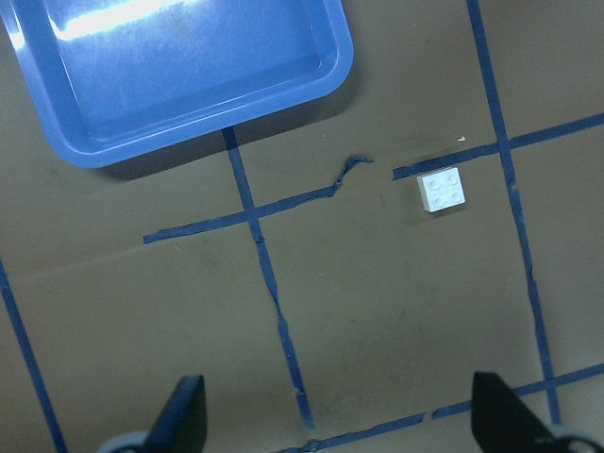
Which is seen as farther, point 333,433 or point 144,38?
point 333,433

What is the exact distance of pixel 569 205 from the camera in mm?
409

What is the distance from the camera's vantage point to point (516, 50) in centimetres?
39.2

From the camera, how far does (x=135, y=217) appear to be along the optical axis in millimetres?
402

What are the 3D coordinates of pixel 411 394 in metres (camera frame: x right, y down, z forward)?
(0.104, 0.164, 0.428)

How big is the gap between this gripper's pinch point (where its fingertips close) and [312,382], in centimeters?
28.1

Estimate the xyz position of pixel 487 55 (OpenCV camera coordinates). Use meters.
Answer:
(0.164, -0.153, 0.392)

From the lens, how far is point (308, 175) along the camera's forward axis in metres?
0.401

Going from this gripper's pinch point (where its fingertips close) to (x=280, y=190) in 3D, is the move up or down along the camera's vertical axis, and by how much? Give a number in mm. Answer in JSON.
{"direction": "up", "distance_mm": 91}

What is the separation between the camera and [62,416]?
16.68 inches

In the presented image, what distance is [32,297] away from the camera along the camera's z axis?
1.342ft

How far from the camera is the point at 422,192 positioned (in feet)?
1.305

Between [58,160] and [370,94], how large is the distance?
0.288m

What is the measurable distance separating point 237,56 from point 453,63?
0.192 metres

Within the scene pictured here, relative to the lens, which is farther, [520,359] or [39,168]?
[520,359]

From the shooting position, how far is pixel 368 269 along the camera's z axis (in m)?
0.413

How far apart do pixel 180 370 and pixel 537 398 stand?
35.1 centimetres

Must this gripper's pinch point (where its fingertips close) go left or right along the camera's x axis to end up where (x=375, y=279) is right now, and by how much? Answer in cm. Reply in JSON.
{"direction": "right", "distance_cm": 5.5}

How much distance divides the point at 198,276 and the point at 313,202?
5.04 inches

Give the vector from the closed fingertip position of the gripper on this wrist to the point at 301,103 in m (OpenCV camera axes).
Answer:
(-0.014, -0.160, 0.203)

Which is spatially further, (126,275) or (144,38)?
(126,275)

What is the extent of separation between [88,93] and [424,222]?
1.064 feet

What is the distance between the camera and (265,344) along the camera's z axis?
0.419m

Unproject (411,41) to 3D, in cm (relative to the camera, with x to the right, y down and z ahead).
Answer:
(9.6, -16.4, 38.9)

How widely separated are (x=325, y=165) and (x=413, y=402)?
0.807 ft
